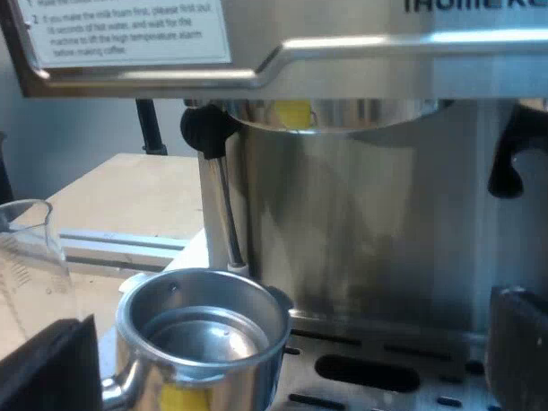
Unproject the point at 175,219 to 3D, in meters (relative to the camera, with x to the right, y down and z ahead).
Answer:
(-0.107, 0.015, 0.598)

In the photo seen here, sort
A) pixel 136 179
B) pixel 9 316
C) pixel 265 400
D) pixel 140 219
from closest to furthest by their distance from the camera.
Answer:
1. pixel 265 400
2. pixel 9 316
3. pixel 140 219
4. pixel 136 179

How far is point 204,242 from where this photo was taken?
0.442m

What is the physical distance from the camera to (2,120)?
122.0cm

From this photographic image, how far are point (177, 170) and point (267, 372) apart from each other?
1.851ft

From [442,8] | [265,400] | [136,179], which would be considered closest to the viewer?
[442,8]

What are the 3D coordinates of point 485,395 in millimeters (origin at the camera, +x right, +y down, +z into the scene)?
(104, 93, 268)

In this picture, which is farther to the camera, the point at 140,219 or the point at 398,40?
the point at 140,219

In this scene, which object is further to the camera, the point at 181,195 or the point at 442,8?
the point at 181,195

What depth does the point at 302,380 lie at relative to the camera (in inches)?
11.34

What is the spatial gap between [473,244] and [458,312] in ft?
0.144

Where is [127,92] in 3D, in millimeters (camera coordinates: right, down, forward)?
(-48, -37, 182)

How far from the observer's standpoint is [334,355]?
303 millimetres

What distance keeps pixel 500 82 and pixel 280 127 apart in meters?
0.075

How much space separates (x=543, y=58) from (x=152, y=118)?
73.0cm

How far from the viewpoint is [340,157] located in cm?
28.8

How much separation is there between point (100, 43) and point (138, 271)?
34.6cm

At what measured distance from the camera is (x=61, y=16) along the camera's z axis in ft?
0.577

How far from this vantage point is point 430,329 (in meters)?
0.312

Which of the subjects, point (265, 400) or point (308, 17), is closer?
point (308, 17)

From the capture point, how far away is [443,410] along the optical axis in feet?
0.861

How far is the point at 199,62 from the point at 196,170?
0.552 m

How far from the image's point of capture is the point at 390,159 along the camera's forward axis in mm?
279
